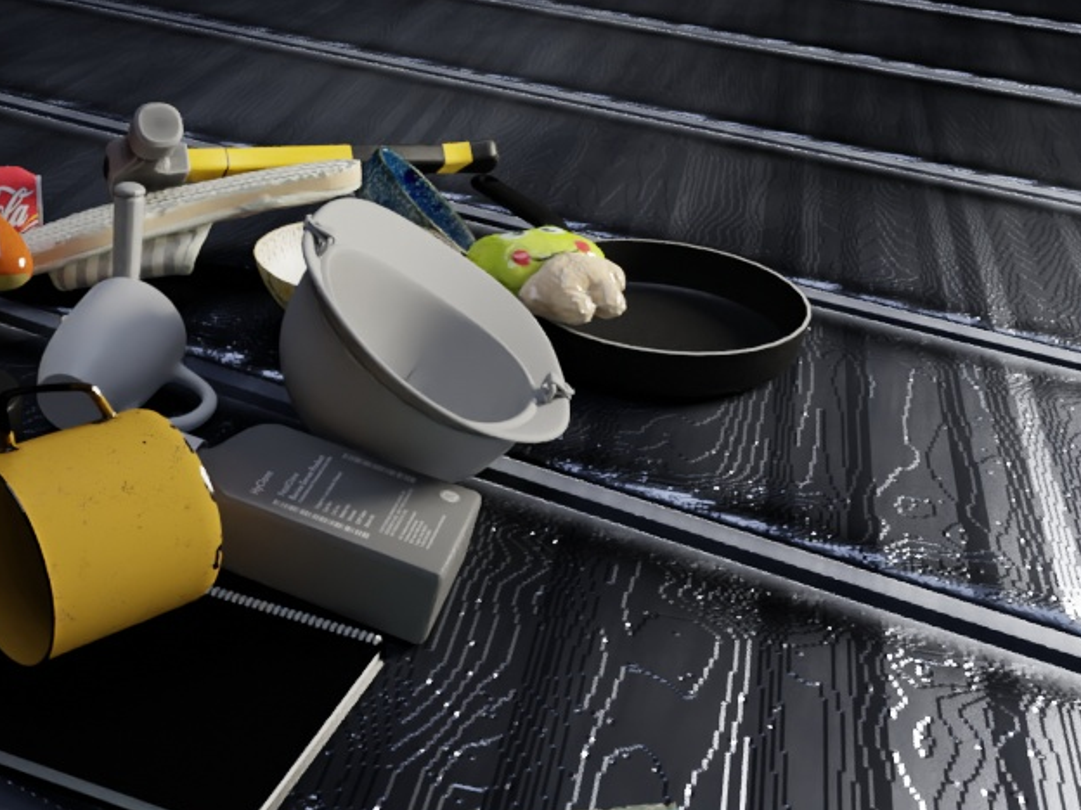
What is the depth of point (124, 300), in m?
1.013
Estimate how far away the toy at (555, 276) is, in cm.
105.3
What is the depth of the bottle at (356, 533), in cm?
81.1
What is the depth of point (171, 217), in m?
1.127
